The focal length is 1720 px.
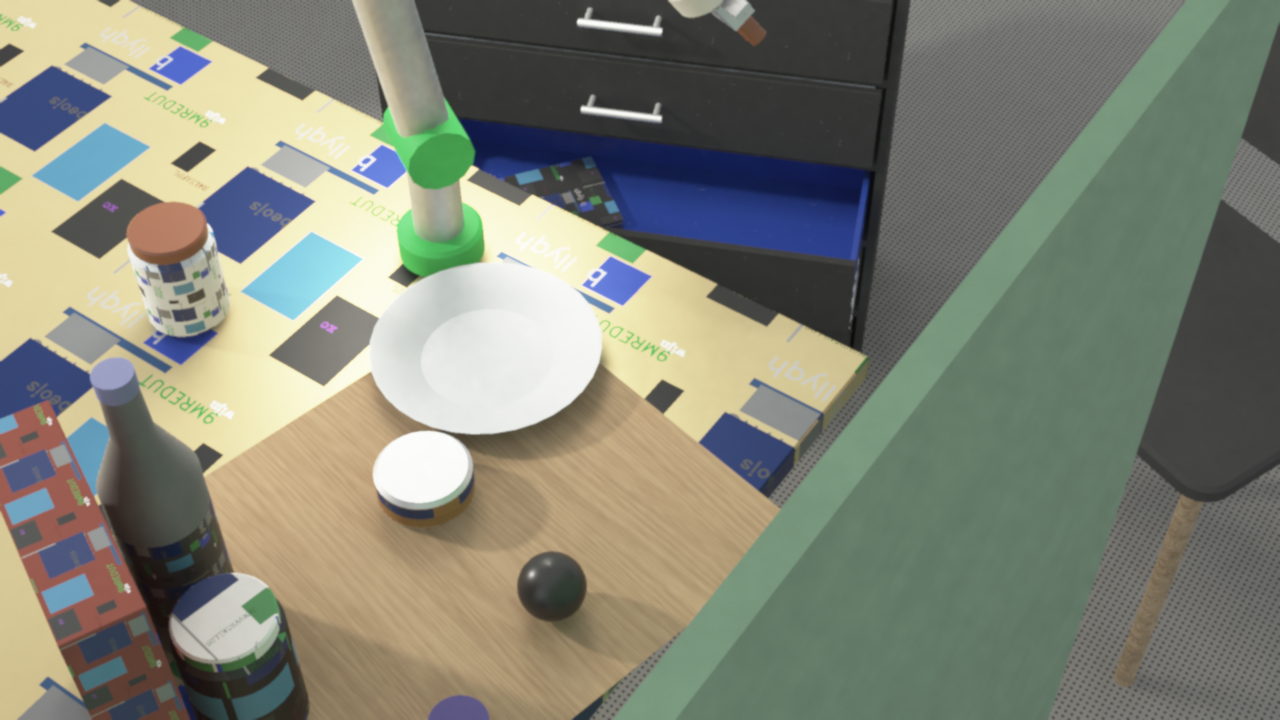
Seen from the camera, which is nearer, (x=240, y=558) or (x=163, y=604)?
(x=163, y=604)

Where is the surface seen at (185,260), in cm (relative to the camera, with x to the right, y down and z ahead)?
(-41.0, -9.0, 155.3)

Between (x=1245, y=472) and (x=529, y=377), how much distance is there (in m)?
1.01

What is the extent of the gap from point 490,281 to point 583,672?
435 millimetres

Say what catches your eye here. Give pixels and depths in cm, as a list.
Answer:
- bottle [154,498]: 124.1 cm
- jar [237,651]: 122.5 cm

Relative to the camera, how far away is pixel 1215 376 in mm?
2217

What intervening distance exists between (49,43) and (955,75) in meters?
1.93

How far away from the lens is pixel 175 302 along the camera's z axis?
1.58 m

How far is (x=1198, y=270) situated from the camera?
2.35 metres

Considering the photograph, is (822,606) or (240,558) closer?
(822,606)

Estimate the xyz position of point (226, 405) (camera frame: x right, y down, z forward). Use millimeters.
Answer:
(-375, 41, 1562)

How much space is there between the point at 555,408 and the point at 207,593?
15.17 inches

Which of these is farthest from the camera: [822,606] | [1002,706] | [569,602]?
[1002,706]

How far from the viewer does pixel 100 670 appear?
3.539 feet

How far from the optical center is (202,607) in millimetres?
1250

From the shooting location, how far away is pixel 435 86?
1.53 m

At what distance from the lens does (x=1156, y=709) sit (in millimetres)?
2414

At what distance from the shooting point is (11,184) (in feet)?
5.79
